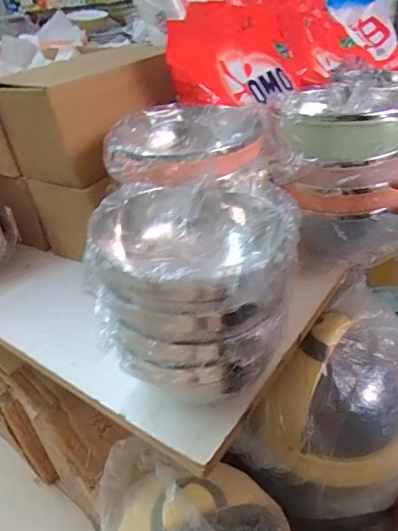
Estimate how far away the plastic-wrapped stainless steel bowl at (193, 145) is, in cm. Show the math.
Endpoints: (103, 143), (263, 142)
True size ≈ 17.4 cm
Apparent size = sqrt((263 - 103)^2 + (143 - 142)^2) = 160 px
Focal length ≈ 410 px
Distance = focal length * true size / apparent size = 410 * 17.4 / 160 = 44.6 cm
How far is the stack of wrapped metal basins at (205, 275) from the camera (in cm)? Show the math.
Endpoints: (198, 181), (198, 403)
True size ≈ 18.2 cm
Apparent size = 403 - 181 = 222 px
Distance = focal length * true size / apparent size = 410 * 18.2 / 222 = 33.6 cm
